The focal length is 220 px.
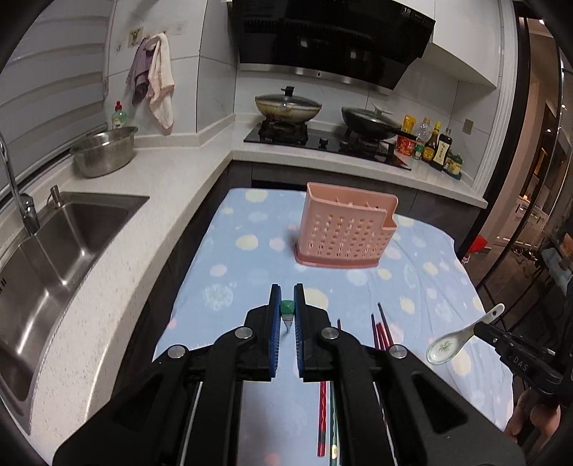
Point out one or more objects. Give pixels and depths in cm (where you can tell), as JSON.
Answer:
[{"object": "white ceramic spoon", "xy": [455, 341]}, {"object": "kitchen desk", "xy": [251, 251], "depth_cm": 42.9}]

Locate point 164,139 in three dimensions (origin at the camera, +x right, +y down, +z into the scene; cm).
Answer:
(-47.2, -36.0, 70.4)

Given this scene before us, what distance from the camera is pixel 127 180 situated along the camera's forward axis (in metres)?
0.498

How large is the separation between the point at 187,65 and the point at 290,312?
83.8 cm

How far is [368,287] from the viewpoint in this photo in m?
0.398

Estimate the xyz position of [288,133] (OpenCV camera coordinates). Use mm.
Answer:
(9, -460, 959)

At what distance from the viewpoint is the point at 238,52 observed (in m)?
0.928

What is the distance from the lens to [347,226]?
1.222 feet

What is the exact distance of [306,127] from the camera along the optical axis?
98.1cm

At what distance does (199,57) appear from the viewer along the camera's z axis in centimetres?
53.5

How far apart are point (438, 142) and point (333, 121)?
2.143 ft

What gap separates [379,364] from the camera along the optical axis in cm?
6.2

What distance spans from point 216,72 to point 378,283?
3.210 feet

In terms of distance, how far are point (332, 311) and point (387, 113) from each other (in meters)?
0.946

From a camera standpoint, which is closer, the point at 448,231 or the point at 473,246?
the point at 448,231

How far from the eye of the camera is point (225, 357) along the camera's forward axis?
2.38 inches

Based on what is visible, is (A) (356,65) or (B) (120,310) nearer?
(B) (120,310)

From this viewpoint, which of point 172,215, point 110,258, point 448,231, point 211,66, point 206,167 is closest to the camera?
point 110,258
